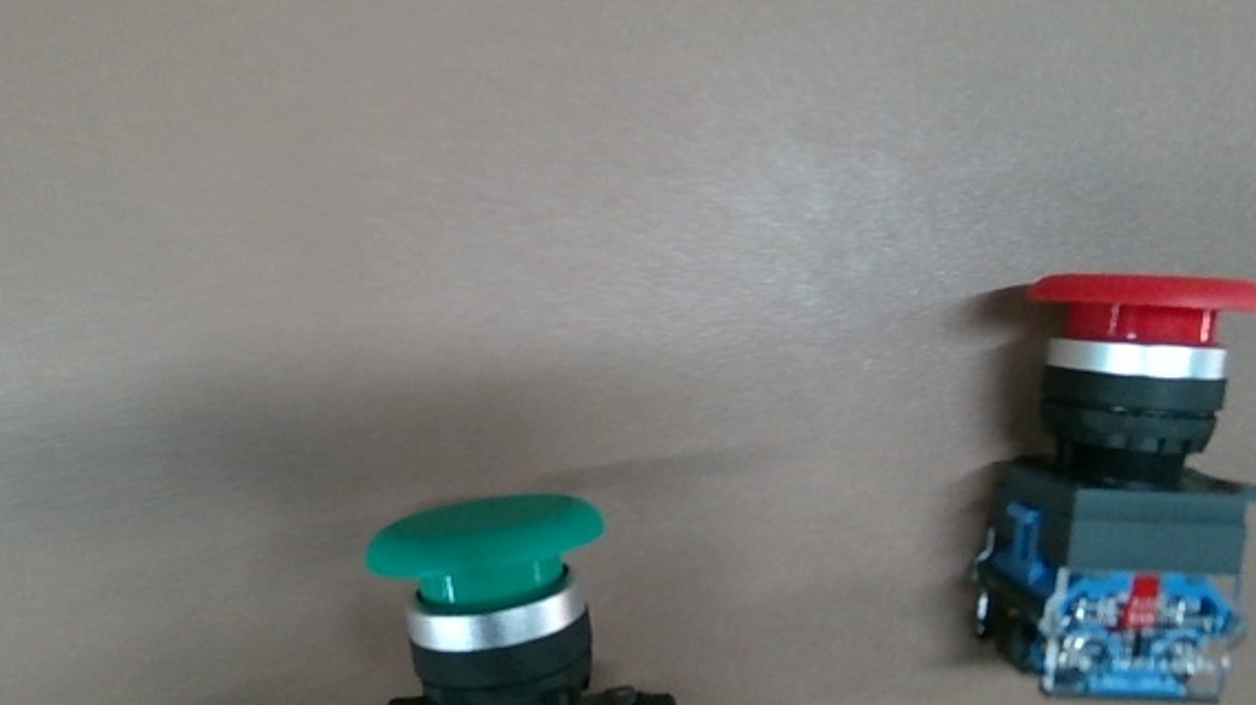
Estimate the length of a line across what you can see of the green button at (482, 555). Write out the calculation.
True size ≈ 3.6 cm
Endpoints: (380, 574), (602, 533)
Size in the image = √((602 − 380)² + (574 − 533)²) = 226 px
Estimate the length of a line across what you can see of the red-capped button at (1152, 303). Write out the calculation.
True size ≈ 1.2 cm
Endpoints: (1151, 344), (1154, 275)
Size in the image = √((1154 − 1151)² + (344 − 275)²) = 69 px
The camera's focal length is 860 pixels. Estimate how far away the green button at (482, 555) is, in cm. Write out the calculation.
Depth = focal length × true size ÷ size in the image = 860 × 3.6 ÷ 226 = 13.7 cm
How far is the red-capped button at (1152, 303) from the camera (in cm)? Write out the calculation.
Depth = focal length × true size ÷ size in the image = 860 × 1.2 ÷ 69 = 15.0 cm
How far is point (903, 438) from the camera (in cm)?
17.6
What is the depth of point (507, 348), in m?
0.172
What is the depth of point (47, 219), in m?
0.168
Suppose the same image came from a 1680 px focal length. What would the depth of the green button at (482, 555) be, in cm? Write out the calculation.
Depth = focal length × true size ÷ size in the image = 1680 × 3.6 ÷ 226 = 26.8 cm
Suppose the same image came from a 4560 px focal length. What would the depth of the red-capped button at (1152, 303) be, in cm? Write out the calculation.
Depth = focal length × true size ÷ size in the image = 4560 × 1.2 ÷ 69 = 79.3 cm
